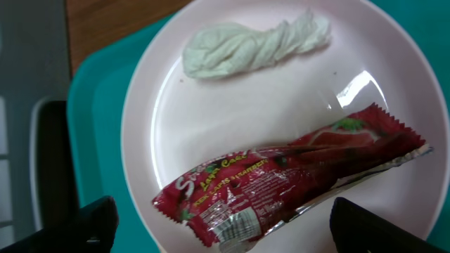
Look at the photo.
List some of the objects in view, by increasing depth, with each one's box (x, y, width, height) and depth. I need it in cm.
1. crumpled white tissue: [183, 11, 147, 68], 14.2 cm
2. white plate: [122, 0, 327, 253], 16.6 cm
3. teal tray: [68, 0, 382, 253], 21.5 cm

